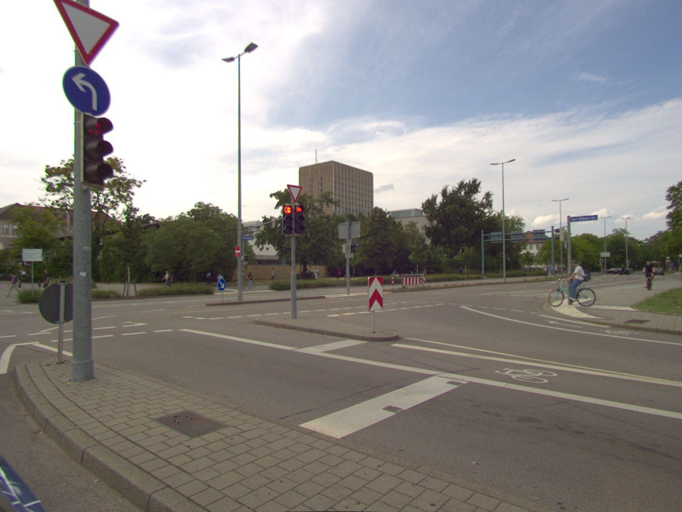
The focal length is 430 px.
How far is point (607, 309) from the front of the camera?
623 inches

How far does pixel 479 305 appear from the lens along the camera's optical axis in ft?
57.6

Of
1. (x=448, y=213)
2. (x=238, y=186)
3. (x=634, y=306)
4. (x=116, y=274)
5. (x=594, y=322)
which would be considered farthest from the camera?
(x=448, y=213)

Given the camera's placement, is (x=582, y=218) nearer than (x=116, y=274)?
Yes

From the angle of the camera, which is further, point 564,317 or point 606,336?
point 564,317

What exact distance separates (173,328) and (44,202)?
54913 mm

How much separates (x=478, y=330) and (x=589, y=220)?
895cm

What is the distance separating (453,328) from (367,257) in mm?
56015

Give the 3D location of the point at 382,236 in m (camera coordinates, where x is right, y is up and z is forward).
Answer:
(6.70, 3.05, 67.77)

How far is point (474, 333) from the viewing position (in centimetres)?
1093

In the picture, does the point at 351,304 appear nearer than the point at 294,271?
Yes

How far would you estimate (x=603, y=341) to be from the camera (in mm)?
9654

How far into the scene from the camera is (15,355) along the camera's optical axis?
296 inches

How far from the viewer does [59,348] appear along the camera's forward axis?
8.19 meters

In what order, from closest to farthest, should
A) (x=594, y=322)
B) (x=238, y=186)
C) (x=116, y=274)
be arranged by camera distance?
(x=594, y=322), (x=238, y=186), (x=116, y=274)

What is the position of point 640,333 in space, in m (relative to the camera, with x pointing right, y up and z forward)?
(7.86, -1.97, 11.28)

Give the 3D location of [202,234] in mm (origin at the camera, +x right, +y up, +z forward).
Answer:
(-12538, 1952, 38312)

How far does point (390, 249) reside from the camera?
67479mm

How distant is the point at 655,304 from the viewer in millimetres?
16046

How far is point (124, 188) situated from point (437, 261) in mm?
51797

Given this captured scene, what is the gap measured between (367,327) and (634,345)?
19.2 ft

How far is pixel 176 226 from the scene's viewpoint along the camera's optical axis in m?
39.8

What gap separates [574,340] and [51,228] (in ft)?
231
